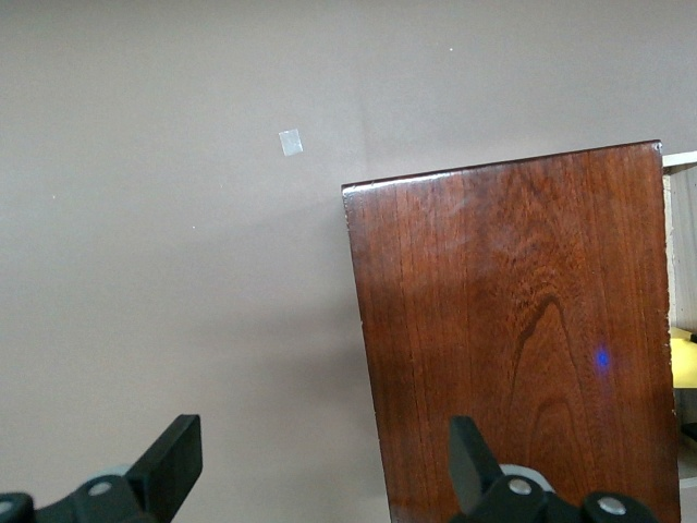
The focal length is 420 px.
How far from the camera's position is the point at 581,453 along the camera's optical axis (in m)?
0.362

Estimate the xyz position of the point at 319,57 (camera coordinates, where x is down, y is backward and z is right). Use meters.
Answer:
(-0.258, -0.519, -0.040)

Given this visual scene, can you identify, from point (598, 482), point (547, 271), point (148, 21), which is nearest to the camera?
point (547, 271)

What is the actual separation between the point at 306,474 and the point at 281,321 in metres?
0.221

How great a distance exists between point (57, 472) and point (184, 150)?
1.581 feet

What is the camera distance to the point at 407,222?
1.105ft

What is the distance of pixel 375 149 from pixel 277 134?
0.409ft

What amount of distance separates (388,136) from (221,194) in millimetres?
224

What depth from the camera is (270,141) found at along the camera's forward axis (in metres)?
0.531

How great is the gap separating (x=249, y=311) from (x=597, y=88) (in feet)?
1.724

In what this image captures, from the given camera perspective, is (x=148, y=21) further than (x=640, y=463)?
Yes

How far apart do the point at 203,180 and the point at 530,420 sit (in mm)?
455

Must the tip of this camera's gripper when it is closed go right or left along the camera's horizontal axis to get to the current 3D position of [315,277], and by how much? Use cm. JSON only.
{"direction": "left", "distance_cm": 3.8}

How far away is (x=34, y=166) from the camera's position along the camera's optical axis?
53.5cm

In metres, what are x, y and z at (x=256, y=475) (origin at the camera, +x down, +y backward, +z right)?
(0.293, -0.588, -0.134)

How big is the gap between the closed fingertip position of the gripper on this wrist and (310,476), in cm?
48.6

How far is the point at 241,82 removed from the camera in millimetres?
522

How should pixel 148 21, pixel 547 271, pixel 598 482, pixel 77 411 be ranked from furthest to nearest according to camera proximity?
1. pixel 77 411
2. pixel 148 21
3. pixel 598 482
4. pixel 547 271

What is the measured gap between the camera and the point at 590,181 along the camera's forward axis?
1.095 feet

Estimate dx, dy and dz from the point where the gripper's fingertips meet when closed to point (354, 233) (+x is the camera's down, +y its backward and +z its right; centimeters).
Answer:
(-8.8, -17.3, 1.2)

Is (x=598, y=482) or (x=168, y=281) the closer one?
(x=598, y=482)

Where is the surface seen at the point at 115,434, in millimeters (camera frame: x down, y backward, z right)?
(233, -580, -327)

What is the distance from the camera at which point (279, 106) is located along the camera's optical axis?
526 mm

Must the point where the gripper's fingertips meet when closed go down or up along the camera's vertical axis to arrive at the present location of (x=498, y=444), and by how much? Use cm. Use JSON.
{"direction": "down", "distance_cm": 9.0}

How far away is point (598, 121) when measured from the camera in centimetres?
52.9

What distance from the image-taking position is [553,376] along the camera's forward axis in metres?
0.353

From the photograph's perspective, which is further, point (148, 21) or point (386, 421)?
point (148, 21)
